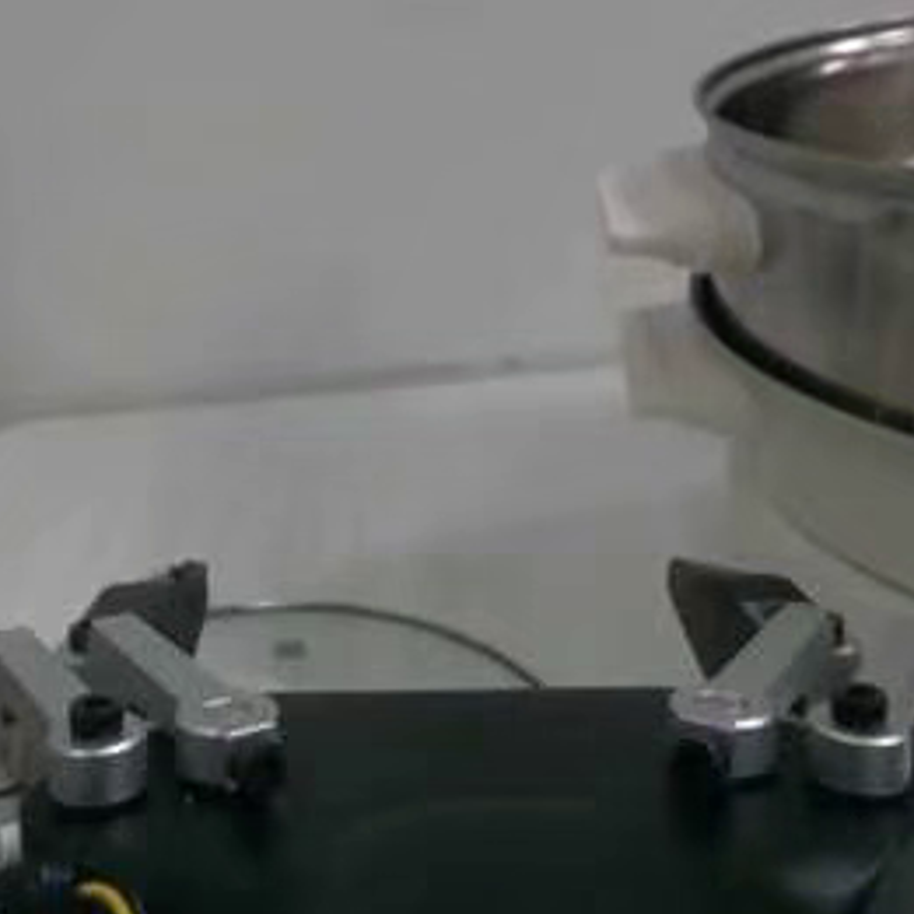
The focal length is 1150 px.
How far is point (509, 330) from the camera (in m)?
0.724
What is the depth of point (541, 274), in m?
0.709
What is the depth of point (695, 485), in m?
0.578
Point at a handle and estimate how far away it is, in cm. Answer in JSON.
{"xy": [677, 218], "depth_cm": 35.4}
